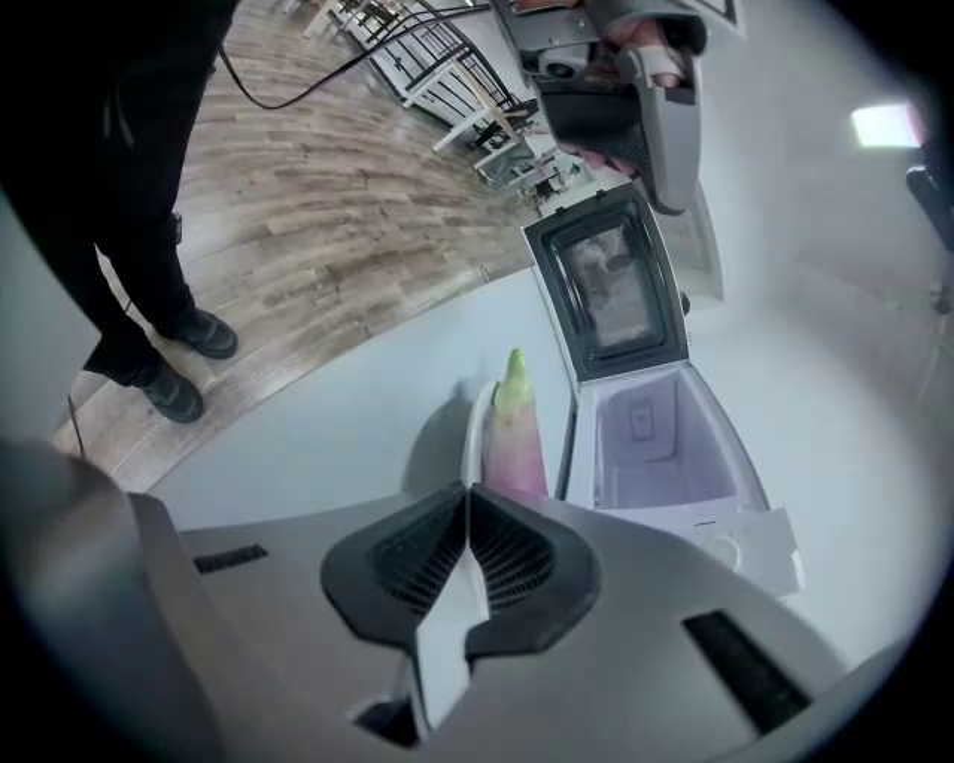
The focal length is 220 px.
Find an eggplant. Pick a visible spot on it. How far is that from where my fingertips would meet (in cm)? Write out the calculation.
Where the fingertips would meet: at (459, 480), depth: about 10.7 cm
Eggplant: at (513, 434), depth: about 13.0 cm
Forward = object depth - fingertip depth = 13.0 - 10.7 = 2.3 cm
Right of the fingertips: about 3.1 cm
Down from the fingertips: about -1.8 cm
Distance = sqrt(forward^2 + right^2 + down^2) = sqrt(2.3^2 + 3.1^2 + (-1.8)^2) = 4.3 cm
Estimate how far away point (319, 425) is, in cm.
8.6
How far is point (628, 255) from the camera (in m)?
0.346
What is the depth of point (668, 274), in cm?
31.3
